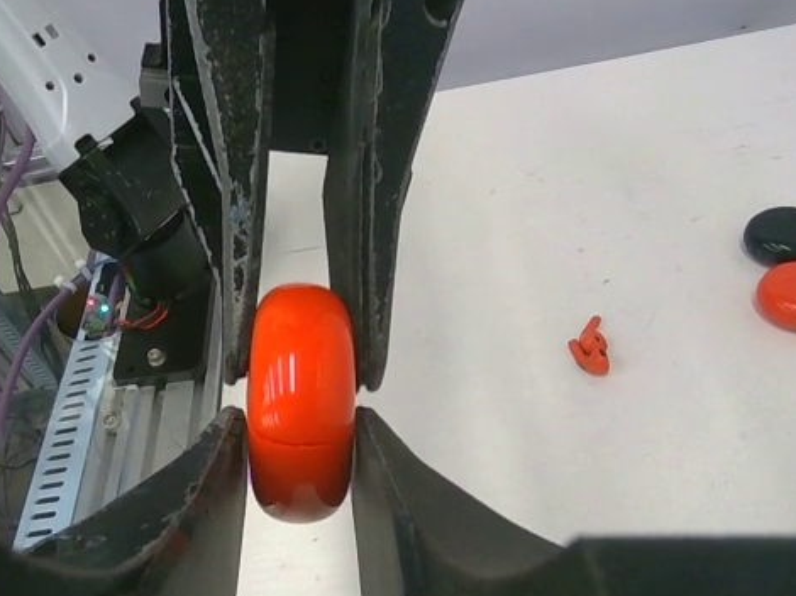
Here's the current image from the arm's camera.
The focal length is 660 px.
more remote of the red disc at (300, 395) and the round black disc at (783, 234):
The round black disc
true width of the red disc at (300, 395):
2.0 cm
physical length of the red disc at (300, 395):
4.6 cm
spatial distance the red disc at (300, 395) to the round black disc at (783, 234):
44.2 cm
